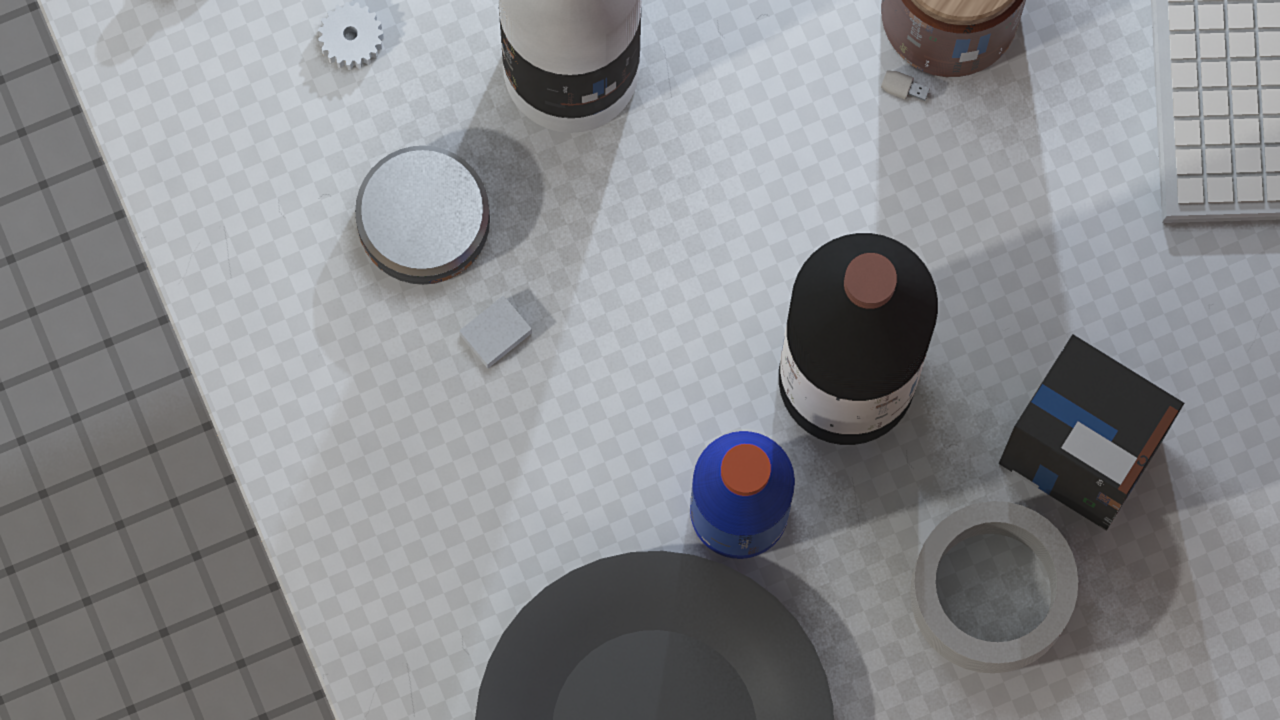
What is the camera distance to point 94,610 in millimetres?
4334

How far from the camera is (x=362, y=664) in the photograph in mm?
3420

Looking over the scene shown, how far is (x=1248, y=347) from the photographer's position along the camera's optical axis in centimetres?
346.2

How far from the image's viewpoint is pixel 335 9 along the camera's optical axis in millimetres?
3485

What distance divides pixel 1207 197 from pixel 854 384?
0.344 metres

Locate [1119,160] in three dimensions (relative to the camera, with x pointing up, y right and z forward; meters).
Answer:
(0.128, 0.308, 3.485)

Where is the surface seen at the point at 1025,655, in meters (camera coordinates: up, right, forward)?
(-0.184, 0.240, 3.375)

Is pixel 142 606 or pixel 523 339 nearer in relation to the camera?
pixel 523 339

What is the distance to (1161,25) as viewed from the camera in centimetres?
348.7

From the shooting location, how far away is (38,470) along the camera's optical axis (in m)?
4.355

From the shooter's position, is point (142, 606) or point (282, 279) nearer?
point (282, 279)

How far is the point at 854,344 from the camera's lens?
3197 mm

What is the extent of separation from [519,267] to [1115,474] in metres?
0.421

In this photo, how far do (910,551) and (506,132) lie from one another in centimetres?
37.4

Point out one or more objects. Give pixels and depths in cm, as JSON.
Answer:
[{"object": "box", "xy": [1089, 432], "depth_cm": 331.3}]

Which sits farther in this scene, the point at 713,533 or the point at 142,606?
the point at 142,606

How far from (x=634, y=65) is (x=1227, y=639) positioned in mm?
521

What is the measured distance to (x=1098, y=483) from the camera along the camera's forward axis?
10.896 ft
